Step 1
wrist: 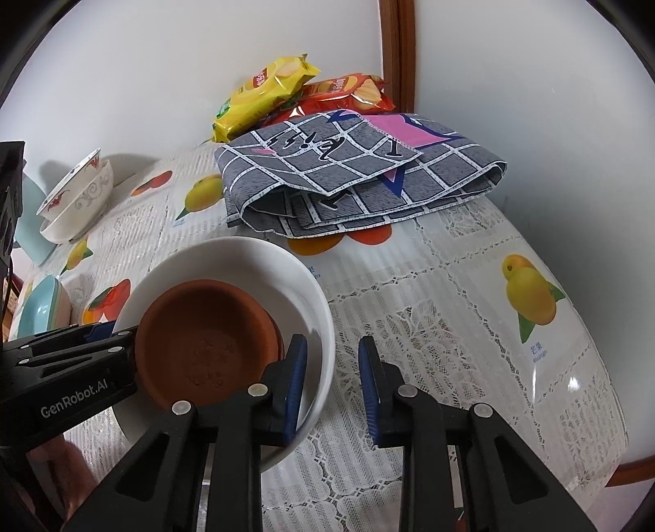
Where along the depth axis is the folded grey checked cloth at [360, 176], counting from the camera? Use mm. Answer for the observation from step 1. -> Roughly 194 millimeters.
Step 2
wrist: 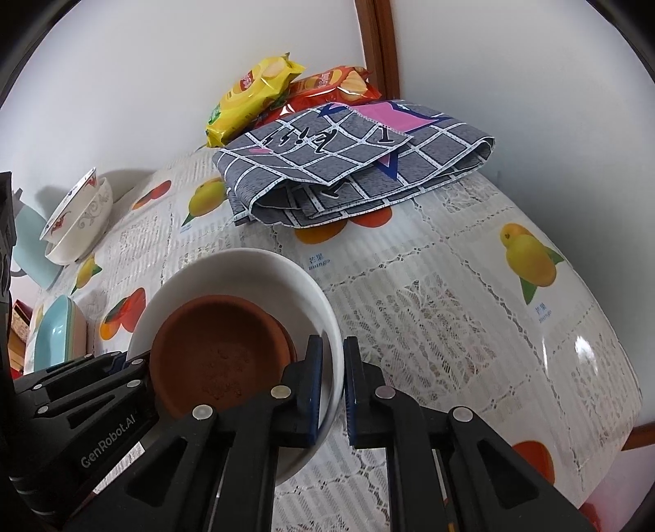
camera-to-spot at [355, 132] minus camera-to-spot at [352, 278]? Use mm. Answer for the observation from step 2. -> The spot at [355, 132] sits 62 millimeters further back.
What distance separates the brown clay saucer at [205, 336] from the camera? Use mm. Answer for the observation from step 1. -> Maybe 120 millimeters.
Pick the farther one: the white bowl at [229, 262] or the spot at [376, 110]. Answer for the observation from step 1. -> The spot at [376, 110] is deeper.
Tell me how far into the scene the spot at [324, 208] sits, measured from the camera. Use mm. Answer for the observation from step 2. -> The depth is 190 millimeters.
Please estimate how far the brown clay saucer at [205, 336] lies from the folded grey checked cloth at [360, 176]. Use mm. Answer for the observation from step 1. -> It's about 164 millimeters.
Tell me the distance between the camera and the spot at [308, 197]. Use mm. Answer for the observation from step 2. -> Roughly 199 millimeters from the viewpoint.
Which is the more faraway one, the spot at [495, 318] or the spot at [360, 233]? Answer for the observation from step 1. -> It would be the spot at [360, 233].
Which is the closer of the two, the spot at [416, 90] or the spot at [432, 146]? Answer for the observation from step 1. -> Looks like the spot at [432, 146].
